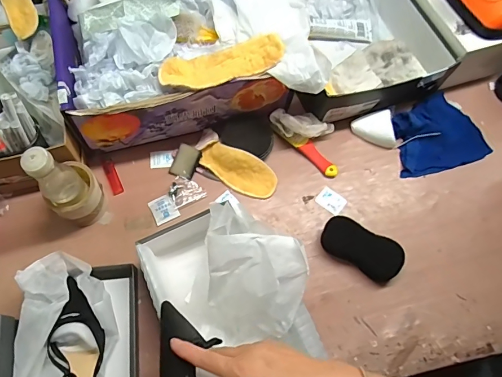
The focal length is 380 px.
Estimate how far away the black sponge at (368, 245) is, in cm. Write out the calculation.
Opposite edges: (322, 230), (401, 269)
Physical size ≈ 14.7 cm
Size in the image = sqrt((401 - 322)^2 + (269 - 230)^2) = 88 px
Depth = focal length * physical size / size in the image = 380 * 14.7 / 88 = 63.5 cm
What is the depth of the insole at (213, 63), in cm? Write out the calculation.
Opposite edges: (158, 80), (285, 48)
Physical size ≈ 21.4 cm
Size in the image = sqrt((285 - 158)^2 + (80 - 48)^2) = 131 px
Depth = focal length * physical size / size in the image = 380 * 21.4 / 131 = 62.1 cm
